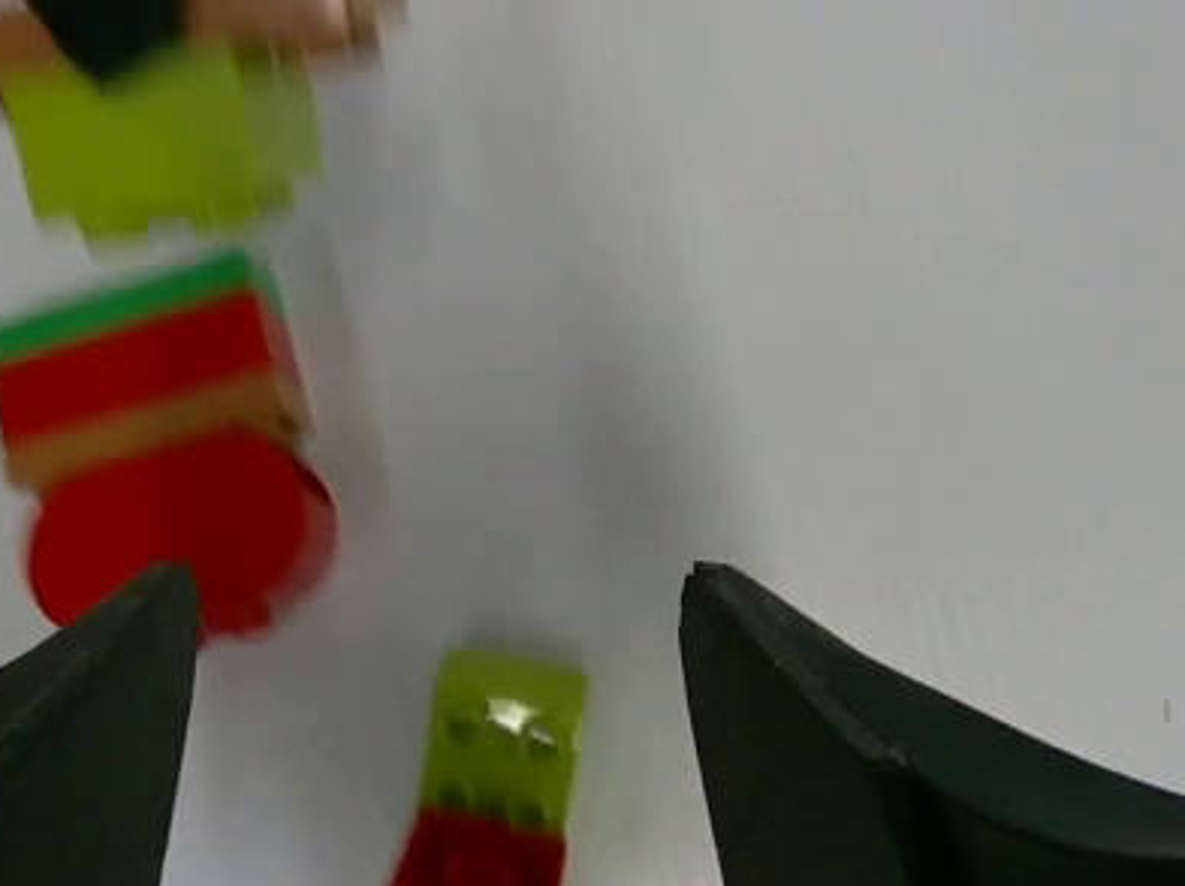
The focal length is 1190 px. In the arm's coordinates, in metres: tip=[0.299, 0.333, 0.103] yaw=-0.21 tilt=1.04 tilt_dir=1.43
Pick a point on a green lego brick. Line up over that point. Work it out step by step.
Green lego brick: pixel (508, 712)
Spot straight below the gripper: (504, 617)
Error right in the image ≈ 0.001 m
Error up in the image ≈ -0.020 m
Image right, in the arm's axes = (cos(yaw), sin(yaw)) = (cos(-0.21), sin(-0.21)) = (0.978, -0.208)
Image up, in the arm's axes = (-sin(yaw), cos(yaw)) = (0.208, 0.978)
Move = error right × image right + error up × image up = 0.001 × (0.978, -0.208) + (-0.020) × (0.208, 0.978) = (-0.003, -0.020) m
Target = tip + move = (0.299, 0.333) + (-0.003, -0.020) = (0.296, 0.313) m
Length of the move = √((-0.003)² + (-0.020)²) = 0.02022 m
Lined up to begin with (within 0.02 m)? 0.02022 ≥ 0.02, so no
